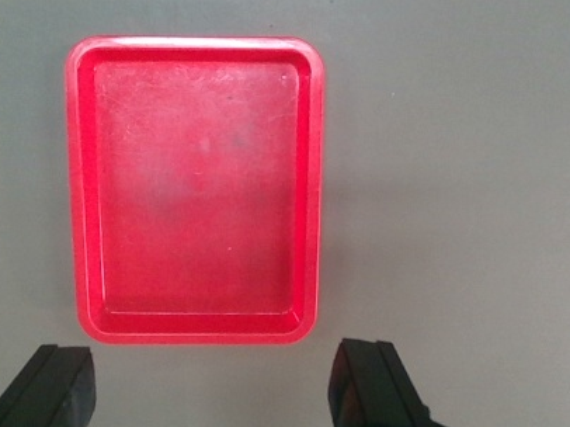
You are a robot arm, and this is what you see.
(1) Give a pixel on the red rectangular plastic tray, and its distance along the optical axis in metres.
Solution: (x=195, y=52), 0.55m
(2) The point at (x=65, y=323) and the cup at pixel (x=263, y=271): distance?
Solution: No cup in this image
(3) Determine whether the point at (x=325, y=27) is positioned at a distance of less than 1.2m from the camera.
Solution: Yes
